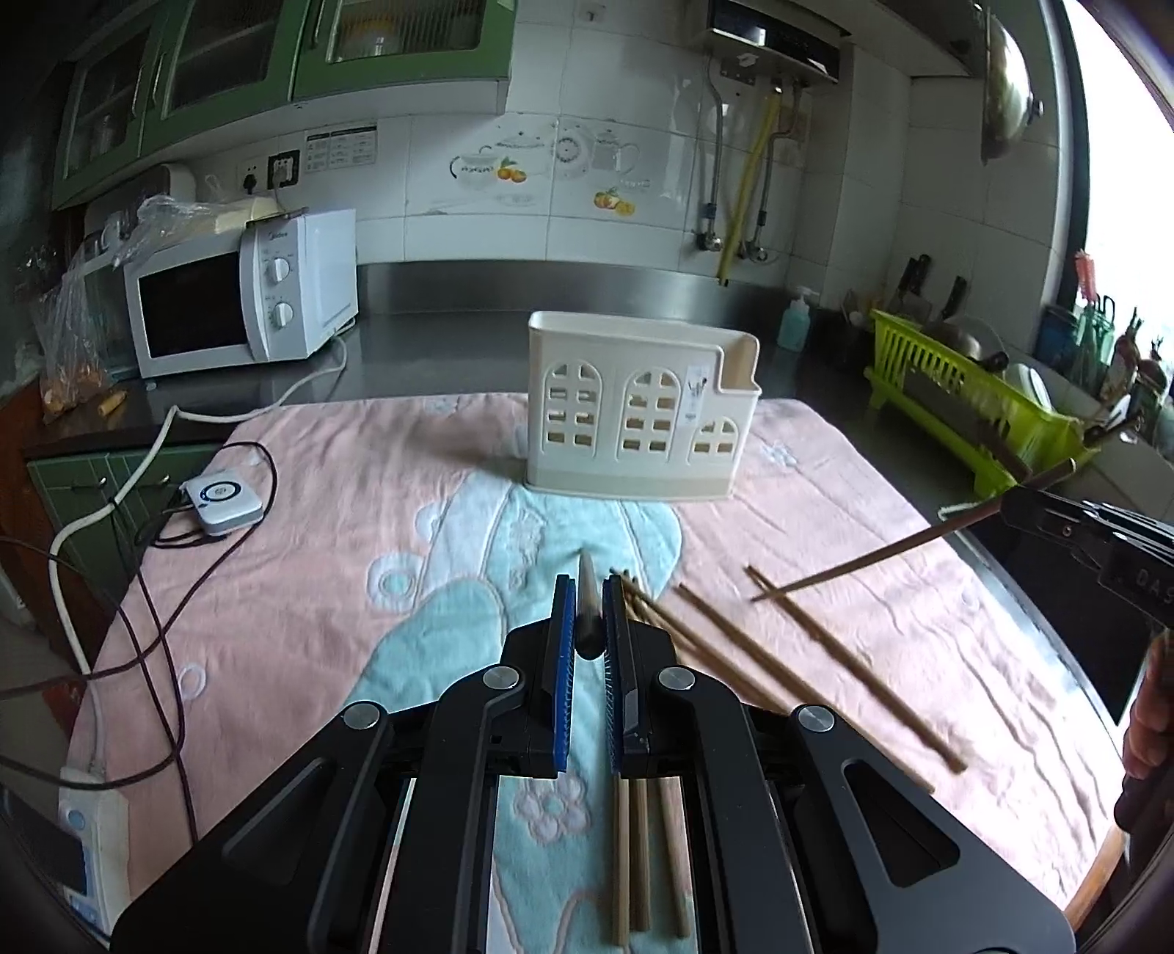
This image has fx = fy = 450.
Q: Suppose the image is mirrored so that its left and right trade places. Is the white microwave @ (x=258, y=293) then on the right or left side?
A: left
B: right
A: B
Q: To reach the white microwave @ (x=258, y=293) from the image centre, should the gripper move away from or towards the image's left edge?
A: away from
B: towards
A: B
